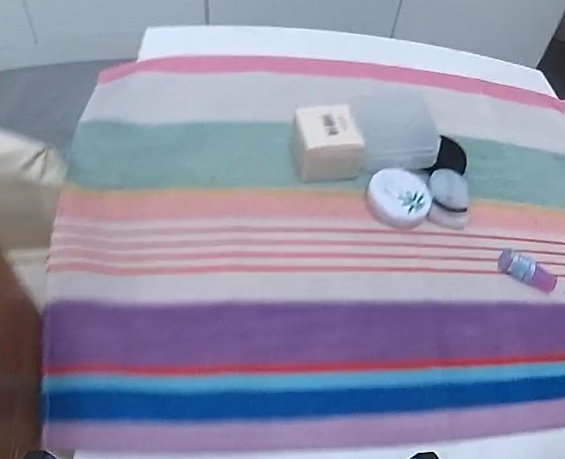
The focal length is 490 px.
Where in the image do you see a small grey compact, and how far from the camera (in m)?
[449, 188], 0.440 m

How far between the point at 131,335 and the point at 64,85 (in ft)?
3.73

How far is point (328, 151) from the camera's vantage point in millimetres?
421

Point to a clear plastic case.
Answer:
[393,130]

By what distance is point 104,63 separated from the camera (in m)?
1.30

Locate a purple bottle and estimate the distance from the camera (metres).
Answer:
(528,270), 0.405 metres

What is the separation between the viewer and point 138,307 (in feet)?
1.17

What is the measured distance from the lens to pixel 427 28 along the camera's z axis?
48.93 inches

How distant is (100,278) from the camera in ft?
1.20

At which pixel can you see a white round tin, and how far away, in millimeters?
[400, 197], 428 millimeters

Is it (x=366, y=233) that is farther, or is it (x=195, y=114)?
(x=195, y=114)

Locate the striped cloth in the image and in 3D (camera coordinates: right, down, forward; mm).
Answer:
(352, 339), at (54, 82, 362)

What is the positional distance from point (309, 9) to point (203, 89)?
847 millimetres

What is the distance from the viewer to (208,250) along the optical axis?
1.293ft

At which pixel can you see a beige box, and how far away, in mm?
(328, 142), 418 mm

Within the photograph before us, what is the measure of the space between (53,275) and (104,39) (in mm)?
1119

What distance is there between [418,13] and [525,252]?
1.00m

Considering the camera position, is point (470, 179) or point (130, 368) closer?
point (130, 368)

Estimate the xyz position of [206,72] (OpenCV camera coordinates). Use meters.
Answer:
(-0.080, -0.180, 0.530)

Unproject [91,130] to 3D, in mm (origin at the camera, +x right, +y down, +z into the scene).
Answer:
(-184, -104, 451)

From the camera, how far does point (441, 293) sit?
394mm

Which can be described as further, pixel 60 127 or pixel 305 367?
pixel 60 127

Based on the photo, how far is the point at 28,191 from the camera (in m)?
0.38
